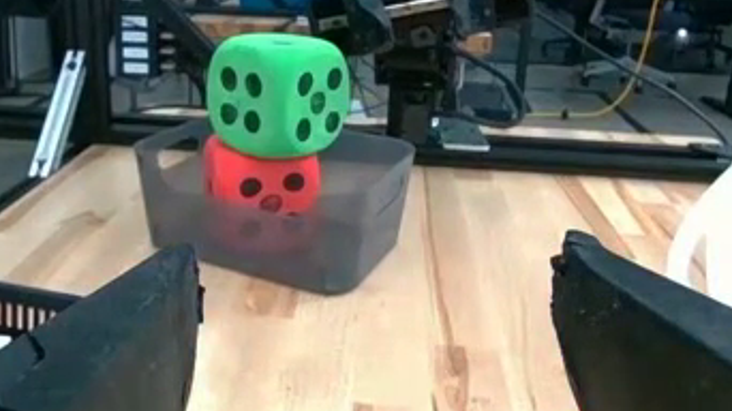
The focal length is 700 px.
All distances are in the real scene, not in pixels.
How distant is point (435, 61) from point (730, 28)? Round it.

3.92 m.

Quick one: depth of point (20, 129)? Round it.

0.78 m.

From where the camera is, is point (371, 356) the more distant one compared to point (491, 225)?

No.

